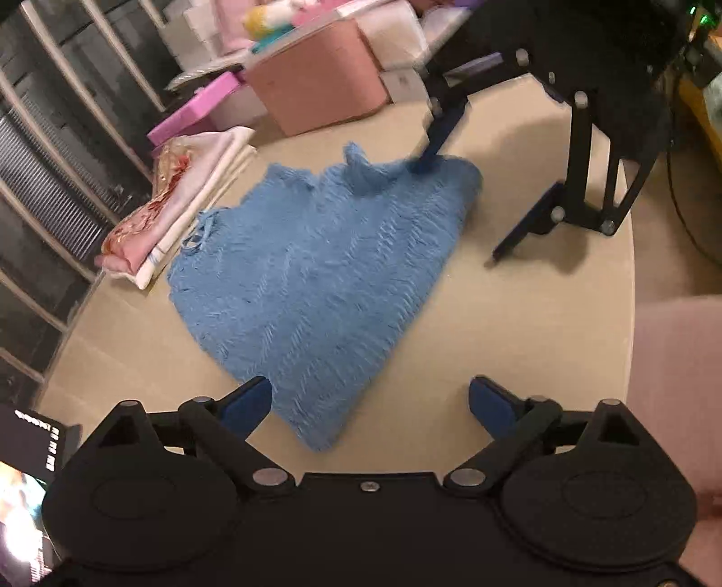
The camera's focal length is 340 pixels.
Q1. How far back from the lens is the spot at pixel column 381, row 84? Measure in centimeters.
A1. 35.2 cm

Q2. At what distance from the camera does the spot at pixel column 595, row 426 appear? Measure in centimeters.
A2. 6.7 cm

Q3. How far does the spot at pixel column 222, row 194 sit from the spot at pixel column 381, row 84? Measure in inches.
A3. 10.3 in

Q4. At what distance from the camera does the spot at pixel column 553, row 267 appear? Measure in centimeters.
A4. 17.7 cm

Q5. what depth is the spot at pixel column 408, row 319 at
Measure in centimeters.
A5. 19.1 cm

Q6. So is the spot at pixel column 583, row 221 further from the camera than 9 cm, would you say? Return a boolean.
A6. True

